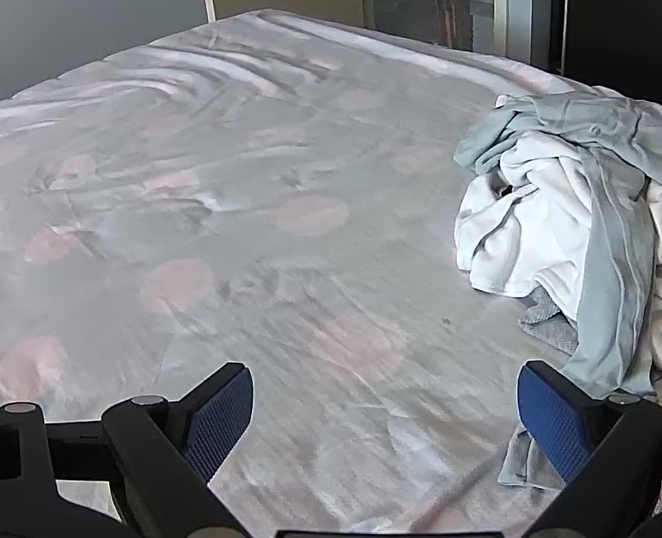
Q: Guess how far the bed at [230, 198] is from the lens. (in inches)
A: 24.8 inches.
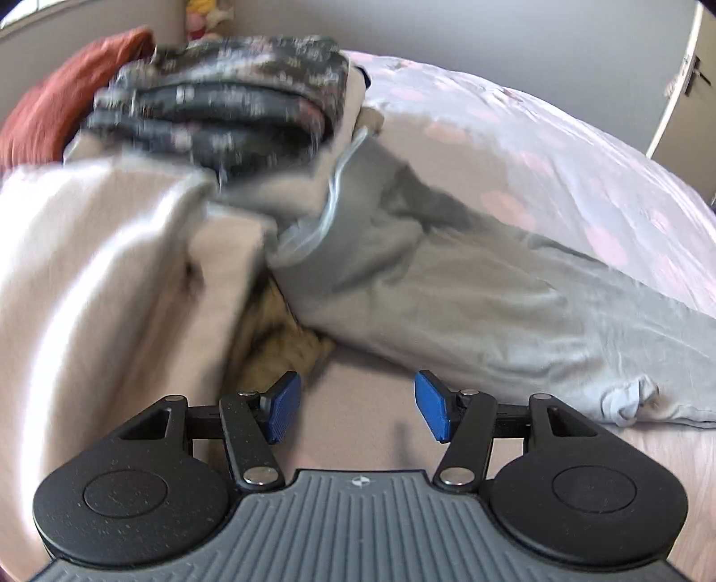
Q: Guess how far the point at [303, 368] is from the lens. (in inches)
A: 7.2 inches.
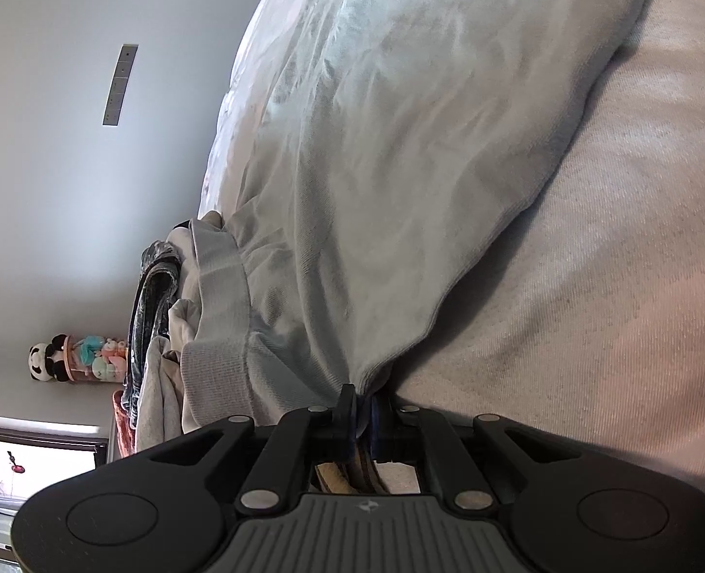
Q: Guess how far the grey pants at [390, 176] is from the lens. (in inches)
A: 5.6 inches.
